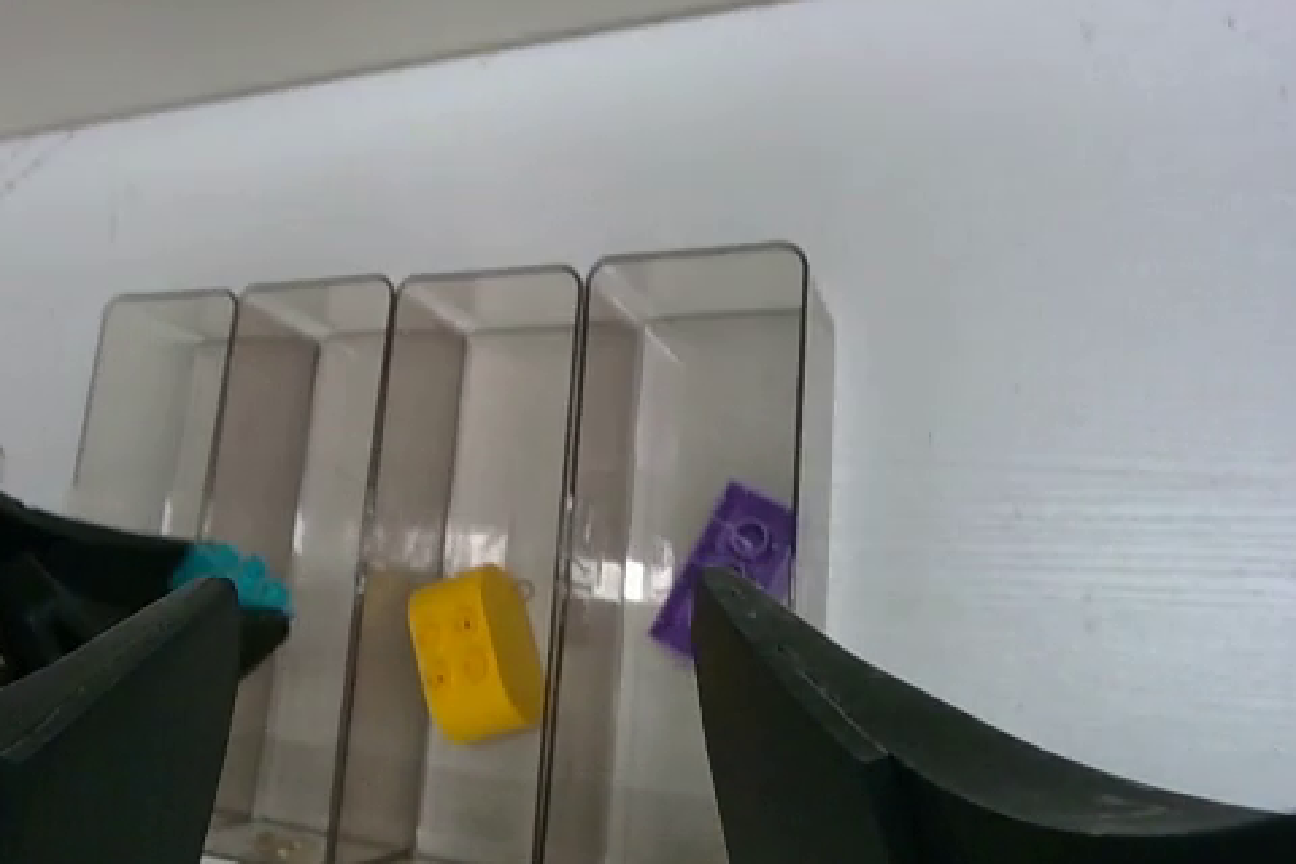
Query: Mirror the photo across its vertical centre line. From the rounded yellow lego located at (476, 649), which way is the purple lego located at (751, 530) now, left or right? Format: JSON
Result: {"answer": "left"}
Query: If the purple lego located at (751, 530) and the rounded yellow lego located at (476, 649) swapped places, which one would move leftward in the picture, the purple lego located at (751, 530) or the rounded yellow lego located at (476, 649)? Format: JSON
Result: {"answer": "the purple lego"}
